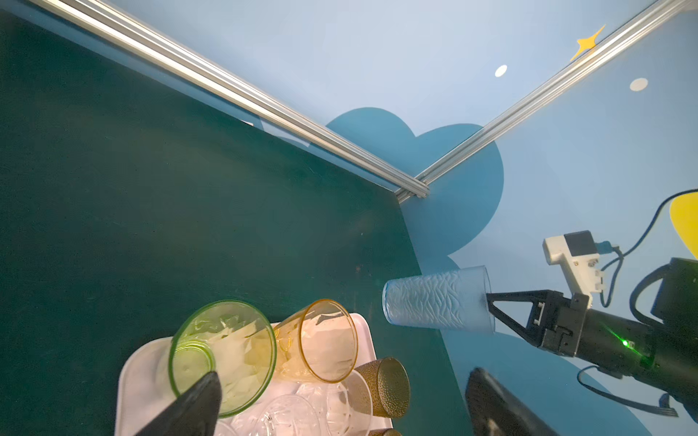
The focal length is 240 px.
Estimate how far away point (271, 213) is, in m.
0.450
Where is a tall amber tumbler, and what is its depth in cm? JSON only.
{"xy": [316, 335], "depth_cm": 28.7}
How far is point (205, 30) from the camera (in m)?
0.378
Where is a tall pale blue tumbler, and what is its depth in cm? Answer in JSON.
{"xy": [442, 300], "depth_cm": 34.5}
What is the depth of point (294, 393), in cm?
35.2
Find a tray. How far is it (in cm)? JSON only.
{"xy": [144, 397], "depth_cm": 24.9}
